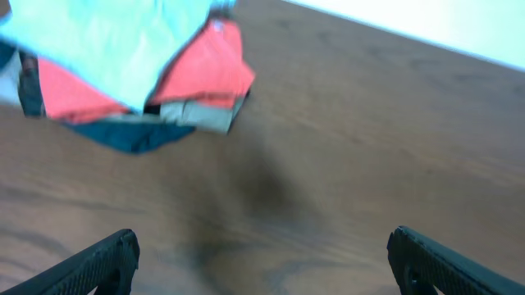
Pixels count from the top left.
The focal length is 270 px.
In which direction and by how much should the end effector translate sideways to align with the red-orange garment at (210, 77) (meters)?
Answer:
Left by 0.062 meters
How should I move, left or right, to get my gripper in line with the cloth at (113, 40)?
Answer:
Left
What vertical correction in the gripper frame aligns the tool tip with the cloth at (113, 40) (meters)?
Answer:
Up by 0.053 meters
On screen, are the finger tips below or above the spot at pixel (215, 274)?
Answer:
Above
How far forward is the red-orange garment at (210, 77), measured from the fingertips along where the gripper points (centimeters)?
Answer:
Approximately 23.9 centimeters
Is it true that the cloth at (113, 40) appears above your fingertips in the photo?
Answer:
Yes
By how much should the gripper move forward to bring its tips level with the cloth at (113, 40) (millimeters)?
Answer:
Approximately 205 millimeters
